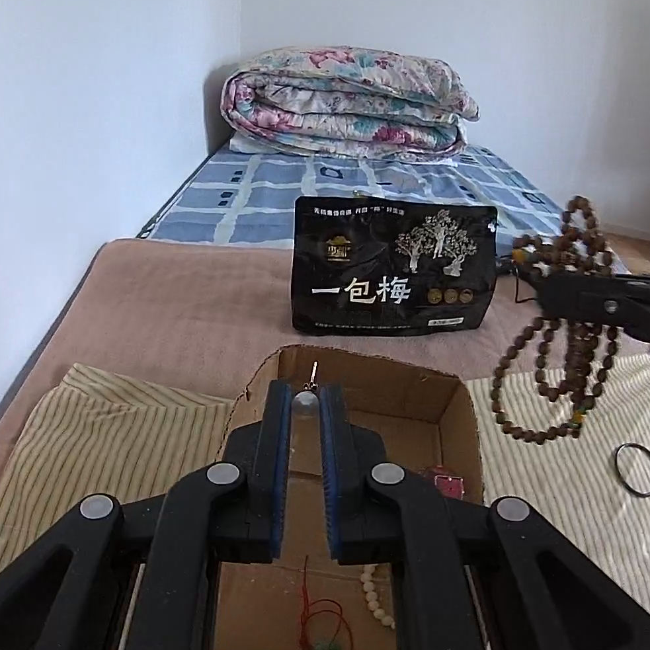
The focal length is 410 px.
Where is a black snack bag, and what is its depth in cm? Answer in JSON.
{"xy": [375, 266], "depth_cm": 43.7}
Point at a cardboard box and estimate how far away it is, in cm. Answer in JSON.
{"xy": [423, 415], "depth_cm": 34.6}
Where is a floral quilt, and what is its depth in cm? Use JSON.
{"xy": [331, 102], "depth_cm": 105.5}
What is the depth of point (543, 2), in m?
1.158
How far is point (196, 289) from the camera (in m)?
0.514
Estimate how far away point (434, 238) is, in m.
0.429
